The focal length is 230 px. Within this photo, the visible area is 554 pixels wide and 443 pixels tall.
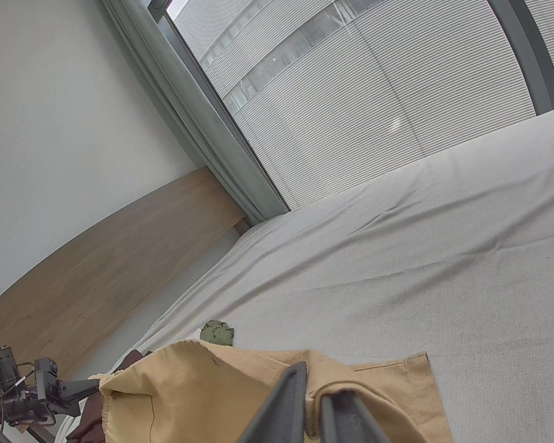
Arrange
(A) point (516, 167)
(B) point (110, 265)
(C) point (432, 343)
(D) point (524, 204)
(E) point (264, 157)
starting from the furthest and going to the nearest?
(E) point (264, 157) > (B) point (110, 265) > (A) point (516, 167) > (D) point (524, 204) > (C) point (432, 343)

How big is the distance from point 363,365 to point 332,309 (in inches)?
5.09

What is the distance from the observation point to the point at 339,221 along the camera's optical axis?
0.69 meters

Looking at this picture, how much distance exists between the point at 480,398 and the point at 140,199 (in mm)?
1289

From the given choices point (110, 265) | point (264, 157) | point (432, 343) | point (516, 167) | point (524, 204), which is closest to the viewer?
point (432, 343)

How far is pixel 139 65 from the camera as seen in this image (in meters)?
1.19

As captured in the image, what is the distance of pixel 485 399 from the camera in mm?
111

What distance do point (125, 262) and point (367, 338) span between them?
1020mm

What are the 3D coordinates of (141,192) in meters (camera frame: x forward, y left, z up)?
(1.144, 0.697, 0.157)

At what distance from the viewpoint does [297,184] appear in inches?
51.10

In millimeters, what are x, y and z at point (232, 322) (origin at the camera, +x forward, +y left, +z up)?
(520, 107, -231)

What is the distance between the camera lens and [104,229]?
917mm

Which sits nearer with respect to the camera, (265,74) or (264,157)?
(265,74)

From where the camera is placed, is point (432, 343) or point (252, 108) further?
point (252, 108)

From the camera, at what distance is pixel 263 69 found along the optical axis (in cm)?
110.1

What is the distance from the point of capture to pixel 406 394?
160 mm

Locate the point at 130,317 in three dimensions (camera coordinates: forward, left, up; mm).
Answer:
(859, 620, -377)

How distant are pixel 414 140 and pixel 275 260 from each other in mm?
758

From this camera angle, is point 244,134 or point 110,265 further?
point 244,134

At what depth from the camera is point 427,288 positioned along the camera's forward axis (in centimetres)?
26.1

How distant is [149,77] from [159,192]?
721 mm

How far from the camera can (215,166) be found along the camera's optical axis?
1.33 metres

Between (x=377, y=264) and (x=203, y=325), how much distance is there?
1.545 feet
